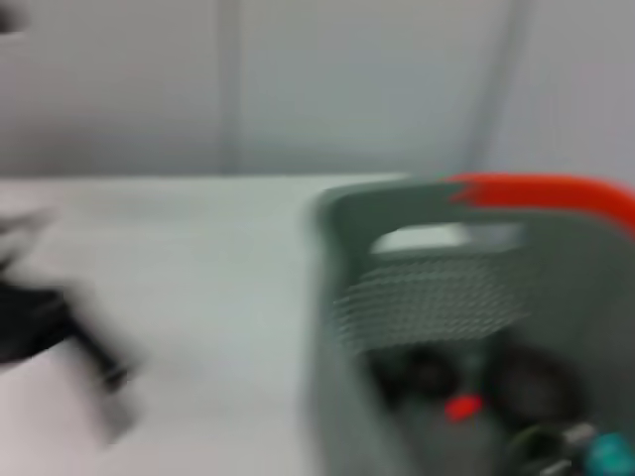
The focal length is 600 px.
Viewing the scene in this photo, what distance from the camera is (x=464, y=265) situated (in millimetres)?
455

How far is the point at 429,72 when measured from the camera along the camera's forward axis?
2.350ft

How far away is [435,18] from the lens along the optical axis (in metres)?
0.673

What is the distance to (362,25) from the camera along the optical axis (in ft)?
2.175

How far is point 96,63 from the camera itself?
0.652m

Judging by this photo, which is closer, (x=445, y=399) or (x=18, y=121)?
(x=445, y=399)

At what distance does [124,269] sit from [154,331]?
8.1 cm

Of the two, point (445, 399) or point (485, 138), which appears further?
point (485, 138)

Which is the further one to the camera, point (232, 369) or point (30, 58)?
point (30, 58)

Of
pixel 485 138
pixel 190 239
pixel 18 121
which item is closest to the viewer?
pixel 190 239

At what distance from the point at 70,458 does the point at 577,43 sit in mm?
613

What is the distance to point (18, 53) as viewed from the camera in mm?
637

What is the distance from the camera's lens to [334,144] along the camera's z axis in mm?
761

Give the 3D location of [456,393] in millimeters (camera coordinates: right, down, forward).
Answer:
(109, 124, 492)

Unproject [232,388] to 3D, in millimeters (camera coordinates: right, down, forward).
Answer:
(-70, 114, 466)

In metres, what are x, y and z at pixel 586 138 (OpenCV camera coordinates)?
(0.280, -0.110, 0.645)

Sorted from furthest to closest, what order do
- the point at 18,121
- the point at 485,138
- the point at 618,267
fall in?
the point at 485,138, the point at 18,121, the point at 618,267

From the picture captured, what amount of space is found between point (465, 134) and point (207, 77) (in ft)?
1.098

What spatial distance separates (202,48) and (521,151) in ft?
1.337

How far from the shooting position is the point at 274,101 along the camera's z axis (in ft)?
2.324

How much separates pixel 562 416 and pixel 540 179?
18.9 cm

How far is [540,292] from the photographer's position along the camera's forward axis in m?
0.492

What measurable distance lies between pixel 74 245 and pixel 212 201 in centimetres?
14.5
